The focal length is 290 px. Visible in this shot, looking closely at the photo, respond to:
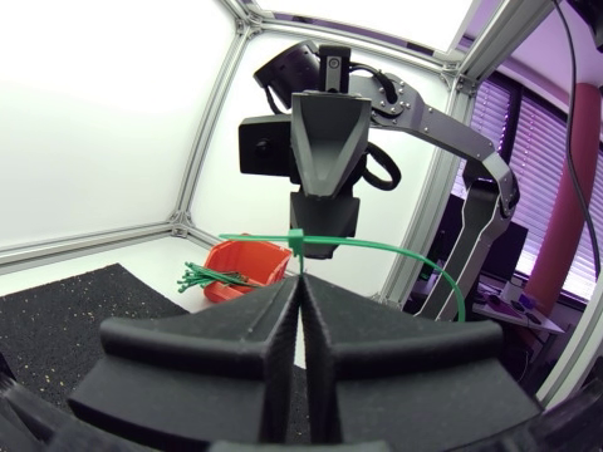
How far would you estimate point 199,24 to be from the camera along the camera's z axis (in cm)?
62.1

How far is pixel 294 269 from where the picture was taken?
86.0cm

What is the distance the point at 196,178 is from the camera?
35.28 inches

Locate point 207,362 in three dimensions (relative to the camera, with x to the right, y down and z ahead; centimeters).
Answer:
(-1.4, 2.1, 3.9)

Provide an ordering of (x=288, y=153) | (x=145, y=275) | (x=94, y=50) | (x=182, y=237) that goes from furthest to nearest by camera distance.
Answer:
(x=182, y=237) → (x=145, y=275) → (x=94, y=50) → (x=288, y=153)

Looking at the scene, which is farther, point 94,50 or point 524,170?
point 524,170

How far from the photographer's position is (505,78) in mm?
1883

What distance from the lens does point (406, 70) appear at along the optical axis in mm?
716

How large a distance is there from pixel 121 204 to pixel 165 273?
0.231 meters

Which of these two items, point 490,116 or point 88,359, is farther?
point 490,116

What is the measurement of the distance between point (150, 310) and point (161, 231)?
1.399 ft

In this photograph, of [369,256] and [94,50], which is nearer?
[94,50]

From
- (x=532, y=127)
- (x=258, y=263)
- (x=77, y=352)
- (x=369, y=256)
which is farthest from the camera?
(x=532, y=127)

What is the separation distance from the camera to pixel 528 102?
6.170ft

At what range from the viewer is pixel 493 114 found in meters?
1.996

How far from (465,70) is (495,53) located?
14.7 cm

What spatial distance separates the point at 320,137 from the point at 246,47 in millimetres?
866

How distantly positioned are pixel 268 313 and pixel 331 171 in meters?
0.101

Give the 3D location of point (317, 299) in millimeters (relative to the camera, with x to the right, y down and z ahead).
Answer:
(4, 20, 75)

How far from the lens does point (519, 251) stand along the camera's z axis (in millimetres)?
1500

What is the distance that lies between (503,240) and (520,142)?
3.923 ft

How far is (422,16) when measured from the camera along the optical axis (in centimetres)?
50.2

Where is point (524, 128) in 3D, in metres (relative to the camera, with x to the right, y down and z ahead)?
(2.091, -0.859, 1.941)
